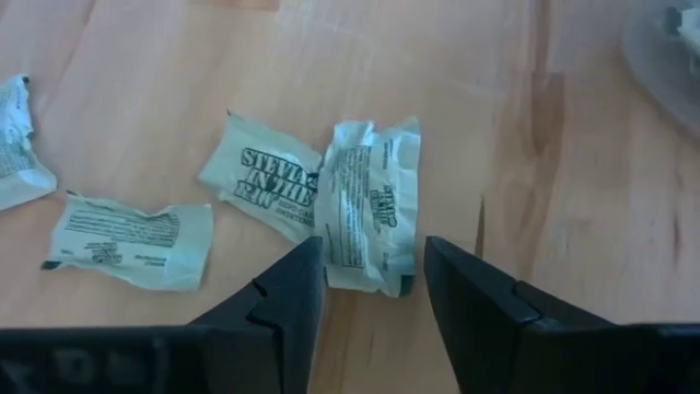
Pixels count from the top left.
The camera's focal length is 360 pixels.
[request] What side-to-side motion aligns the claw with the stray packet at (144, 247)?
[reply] About 7.7 cm left, I think.
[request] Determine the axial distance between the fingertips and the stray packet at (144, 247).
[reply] Approximately 0.7 cm.
